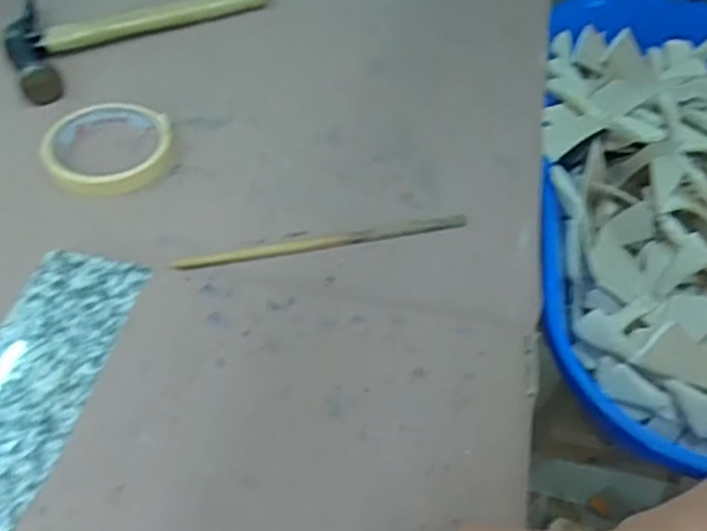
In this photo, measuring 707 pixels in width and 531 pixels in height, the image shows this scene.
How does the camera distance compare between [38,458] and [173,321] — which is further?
[173,321]

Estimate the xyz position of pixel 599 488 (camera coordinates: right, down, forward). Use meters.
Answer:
(0.379, 0.343, 1.085)

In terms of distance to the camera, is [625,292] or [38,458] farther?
[625,292]

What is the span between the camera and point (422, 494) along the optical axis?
34.3 centimetres

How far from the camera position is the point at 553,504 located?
1045 mm

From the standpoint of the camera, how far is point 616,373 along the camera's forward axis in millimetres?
546

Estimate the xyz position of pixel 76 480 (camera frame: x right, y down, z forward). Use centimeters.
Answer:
(-13.6, 10.5, 34.5)

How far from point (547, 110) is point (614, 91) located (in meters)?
0.096

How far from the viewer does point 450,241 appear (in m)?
0.481

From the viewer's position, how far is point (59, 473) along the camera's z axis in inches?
13.69

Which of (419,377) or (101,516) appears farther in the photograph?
(419,377)

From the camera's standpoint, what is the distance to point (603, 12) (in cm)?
79.6

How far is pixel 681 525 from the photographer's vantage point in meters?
0.272

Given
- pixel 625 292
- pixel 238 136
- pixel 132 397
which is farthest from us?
pixel 625 292

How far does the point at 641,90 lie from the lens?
0.678 m

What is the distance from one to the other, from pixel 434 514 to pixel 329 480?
0.053 meters

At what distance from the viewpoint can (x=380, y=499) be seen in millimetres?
341

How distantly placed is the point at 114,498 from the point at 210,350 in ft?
0.301

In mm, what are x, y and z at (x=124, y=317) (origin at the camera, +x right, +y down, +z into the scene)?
(-133, 30, 411)

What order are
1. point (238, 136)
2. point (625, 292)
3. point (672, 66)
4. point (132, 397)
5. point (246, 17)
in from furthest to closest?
point (672, 66) → point (246, 17) → point (625, 292) → point (238, 136) → point (132, 397)

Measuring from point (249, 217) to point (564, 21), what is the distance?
0.474m

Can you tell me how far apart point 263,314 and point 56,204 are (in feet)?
0.623

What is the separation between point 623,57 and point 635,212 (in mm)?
229
